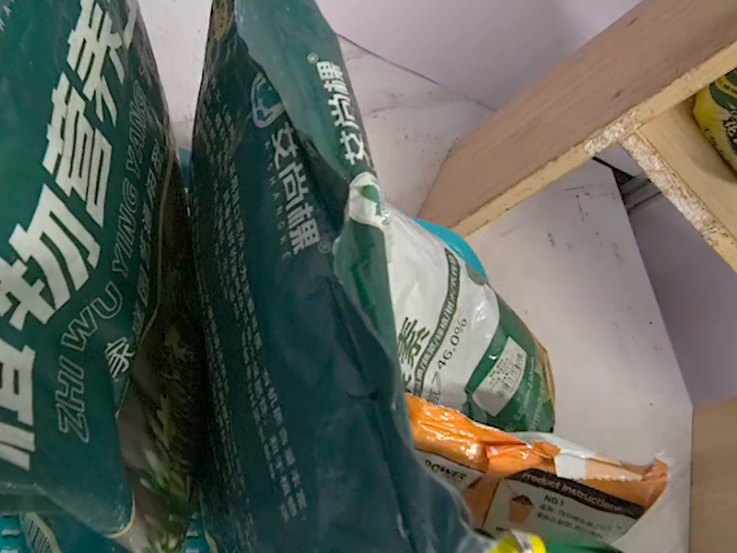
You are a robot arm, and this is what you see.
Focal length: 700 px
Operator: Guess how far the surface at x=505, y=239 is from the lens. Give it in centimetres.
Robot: 77.6 cm
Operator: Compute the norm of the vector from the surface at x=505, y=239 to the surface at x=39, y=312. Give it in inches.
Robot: 25.7 in
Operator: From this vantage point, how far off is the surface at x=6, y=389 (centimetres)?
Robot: 15.1 cm
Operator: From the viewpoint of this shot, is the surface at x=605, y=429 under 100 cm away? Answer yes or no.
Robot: Yes
